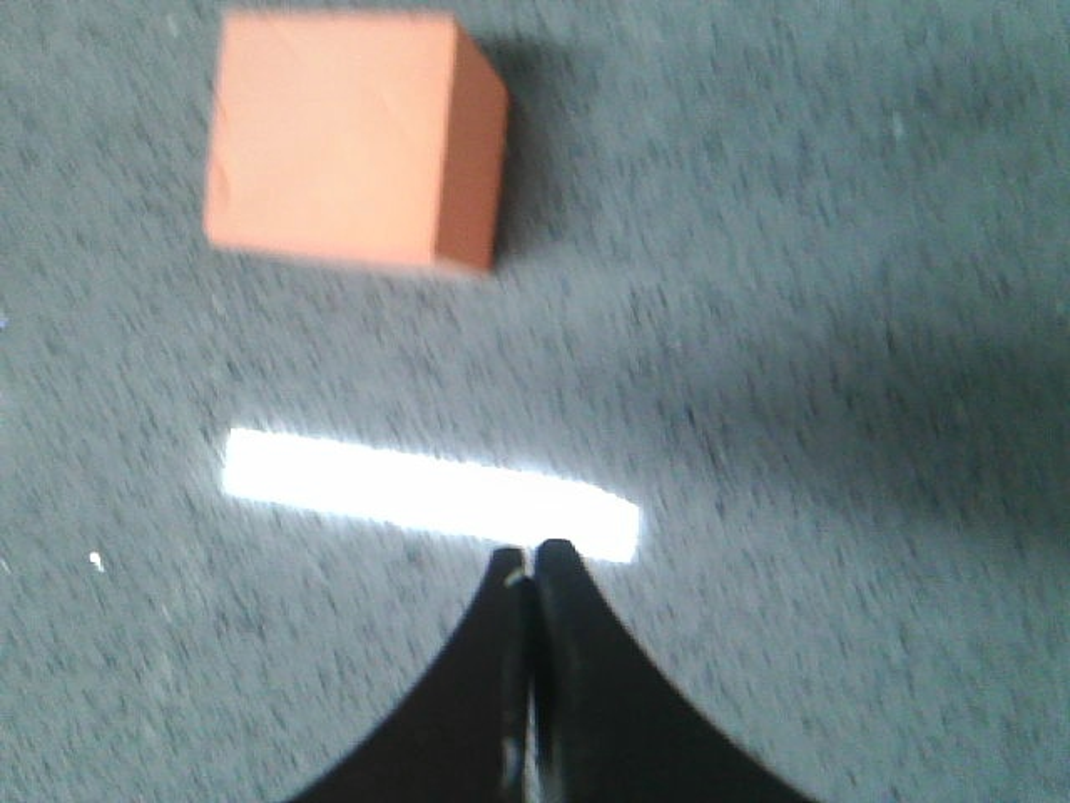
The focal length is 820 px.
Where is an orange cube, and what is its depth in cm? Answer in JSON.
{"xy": [358, 146], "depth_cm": 20.3}
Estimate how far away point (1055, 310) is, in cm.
22.9
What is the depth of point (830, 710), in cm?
24.4
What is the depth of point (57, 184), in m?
0.29
